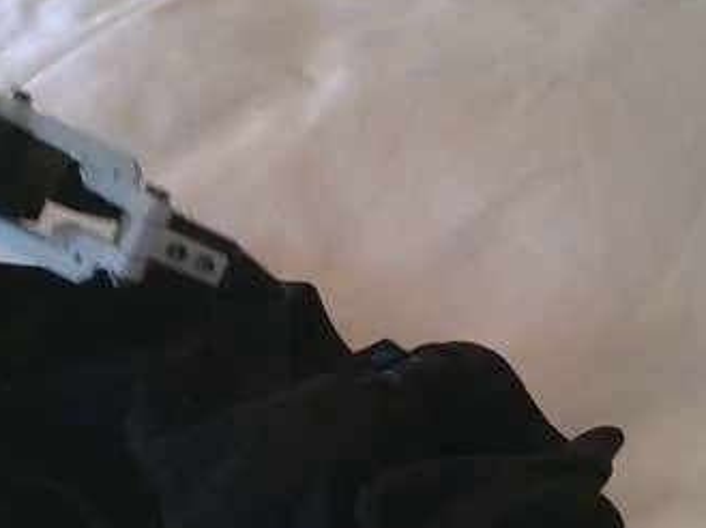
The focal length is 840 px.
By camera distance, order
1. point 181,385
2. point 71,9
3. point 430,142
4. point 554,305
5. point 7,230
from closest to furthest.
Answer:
point 7,230 < point 181,385 < point 554,305 < point 430,142 < point 71,9

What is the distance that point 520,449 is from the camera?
0.926ft

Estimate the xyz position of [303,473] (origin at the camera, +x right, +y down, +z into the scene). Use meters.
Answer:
(-0.014, 0.061, 0.240)

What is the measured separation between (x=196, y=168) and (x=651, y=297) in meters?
0.22

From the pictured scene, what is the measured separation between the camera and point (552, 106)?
1.458ft

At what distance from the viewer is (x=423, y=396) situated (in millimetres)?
276

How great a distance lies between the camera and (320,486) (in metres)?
0.24

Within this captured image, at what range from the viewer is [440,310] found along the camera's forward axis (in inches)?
13.97

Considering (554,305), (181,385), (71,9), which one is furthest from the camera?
(71,9)

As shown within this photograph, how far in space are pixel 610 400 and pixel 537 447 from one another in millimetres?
59

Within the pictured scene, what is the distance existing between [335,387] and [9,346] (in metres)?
0.14

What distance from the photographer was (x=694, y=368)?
33.6 centimetres

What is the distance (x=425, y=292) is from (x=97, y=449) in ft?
0.50

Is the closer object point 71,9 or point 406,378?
point 406,378

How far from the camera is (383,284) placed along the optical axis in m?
0.36

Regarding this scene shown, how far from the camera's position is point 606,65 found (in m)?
0.47

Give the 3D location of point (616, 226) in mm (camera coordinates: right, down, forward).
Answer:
(119, -16, 385)

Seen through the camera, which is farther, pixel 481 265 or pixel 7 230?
pixel 481 265

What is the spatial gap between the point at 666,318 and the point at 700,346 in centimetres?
1.8

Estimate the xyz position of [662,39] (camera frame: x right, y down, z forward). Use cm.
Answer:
(17.2, -12.4, 48.8)

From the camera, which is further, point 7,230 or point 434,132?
point 434,132

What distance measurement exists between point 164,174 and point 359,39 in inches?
5.82

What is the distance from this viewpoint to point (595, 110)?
17.45 inches
